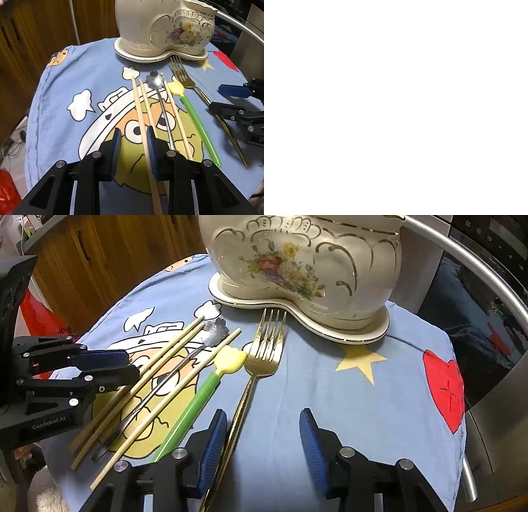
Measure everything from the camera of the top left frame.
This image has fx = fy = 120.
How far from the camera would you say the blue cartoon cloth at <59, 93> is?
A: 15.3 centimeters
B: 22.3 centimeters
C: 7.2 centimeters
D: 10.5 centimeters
A

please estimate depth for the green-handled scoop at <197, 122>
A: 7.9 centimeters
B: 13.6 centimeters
B

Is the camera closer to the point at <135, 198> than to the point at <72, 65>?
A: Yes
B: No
A

